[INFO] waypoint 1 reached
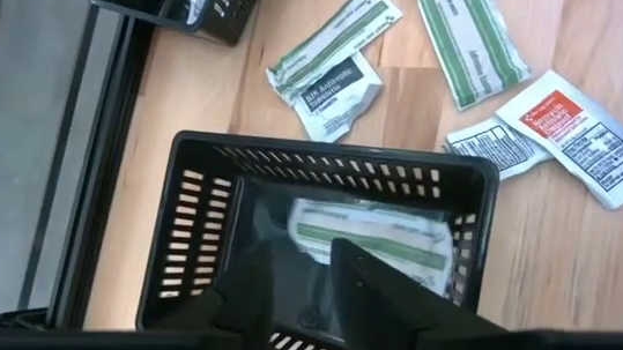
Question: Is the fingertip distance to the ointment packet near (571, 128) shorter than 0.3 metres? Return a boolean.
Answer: true

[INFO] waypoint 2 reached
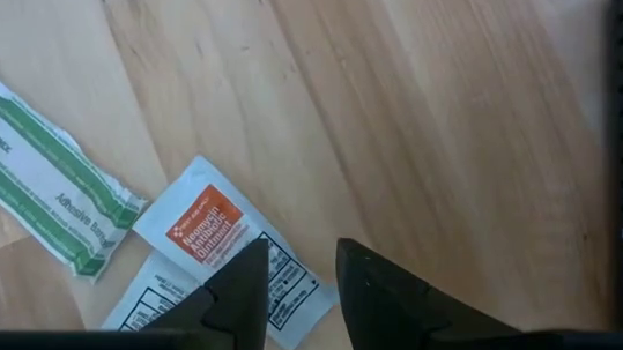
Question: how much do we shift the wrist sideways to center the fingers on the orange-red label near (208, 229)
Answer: 0.030 metres to the left

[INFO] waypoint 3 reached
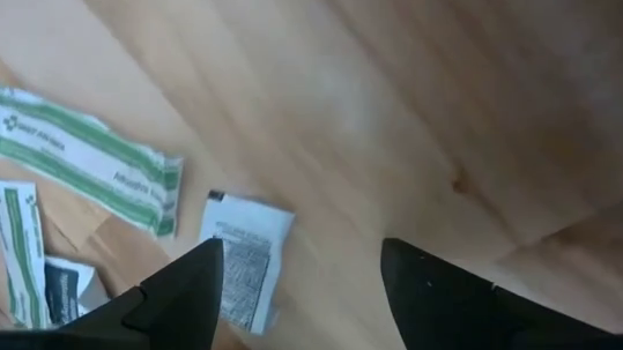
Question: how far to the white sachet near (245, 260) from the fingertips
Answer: 0.021 metres

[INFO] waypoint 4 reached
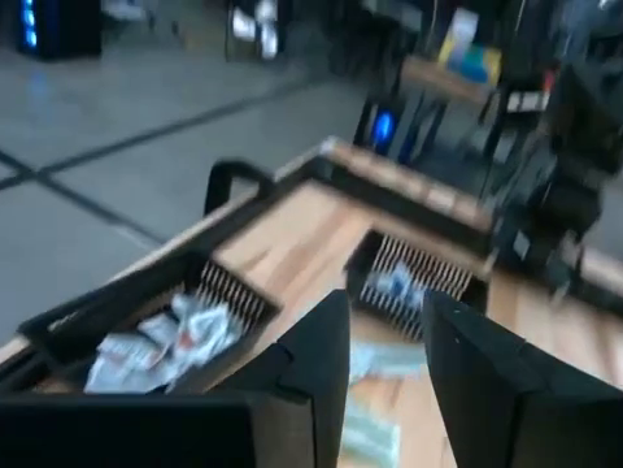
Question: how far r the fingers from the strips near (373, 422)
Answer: 0.280 metres

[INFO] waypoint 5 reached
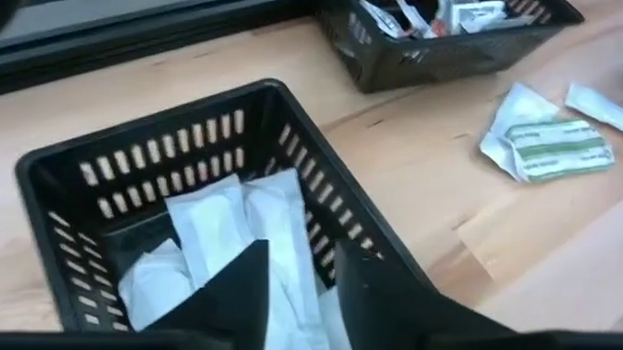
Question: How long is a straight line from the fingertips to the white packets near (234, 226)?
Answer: 0.064 metres

